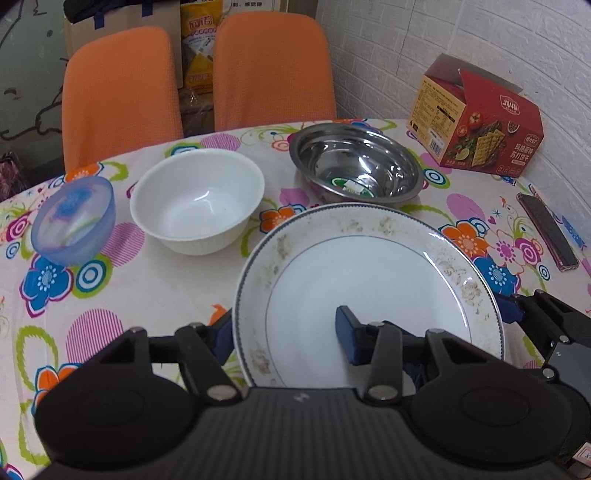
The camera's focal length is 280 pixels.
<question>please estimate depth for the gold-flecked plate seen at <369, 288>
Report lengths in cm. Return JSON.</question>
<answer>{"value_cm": 16.6}</answer>
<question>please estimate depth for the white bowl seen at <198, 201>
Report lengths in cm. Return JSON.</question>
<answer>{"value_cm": 25.1}</answer>
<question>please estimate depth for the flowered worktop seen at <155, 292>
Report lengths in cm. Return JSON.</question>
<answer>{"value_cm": 19.1}</answer>
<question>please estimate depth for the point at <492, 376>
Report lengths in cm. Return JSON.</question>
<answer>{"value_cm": 5.7}</answer>
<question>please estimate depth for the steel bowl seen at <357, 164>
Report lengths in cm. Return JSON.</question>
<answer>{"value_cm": 29.4}</answer>
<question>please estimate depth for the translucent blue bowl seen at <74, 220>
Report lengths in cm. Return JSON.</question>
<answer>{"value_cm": 21.8}</answer>
